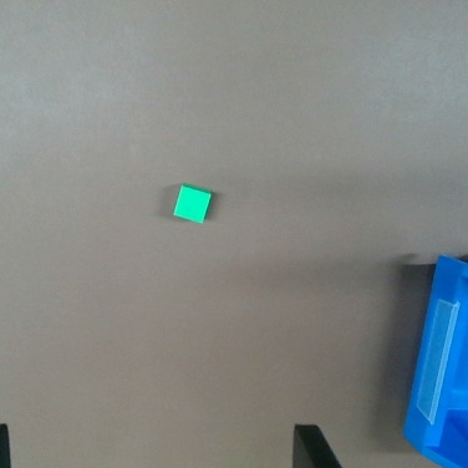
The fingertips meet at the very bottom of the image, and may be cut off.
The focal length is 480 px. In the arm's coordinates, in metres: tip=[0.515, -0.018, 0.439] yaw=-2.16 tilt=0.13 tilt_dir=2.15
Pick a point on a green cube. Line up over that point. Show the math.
Green cube: at (193, 204)
Spot straight below the gripper: (193, 250)
Error right in the picture ≈ 0.002 m
Error up in the picture ≈ 0.058 m
Picture right, in the arm's axes = (cos(yaw), sin(yaw)) = (cos(-2.16), sin(-2.16)) = (-0.556, -0.831)
Picture up, in the arm's axes = (-sin(yaw), cos(yaw)) = (0.831, -0.556)
Move = error right × picture right + error up × picture up = 0.002 × (-0.556, -0.831) + 0.058 × (0.831, -0.556) = (0.047, -0.034) m
Goal = tip + move = (0.515, -0.018) + (0.047, -0.034) = (0.562, -0.052) m
Length of the move = √(0.047² + (-0.034)²) = 0.058 m
Lined up to begin with (within 0.02 m)? 0.058 ≥ 0.02, so no
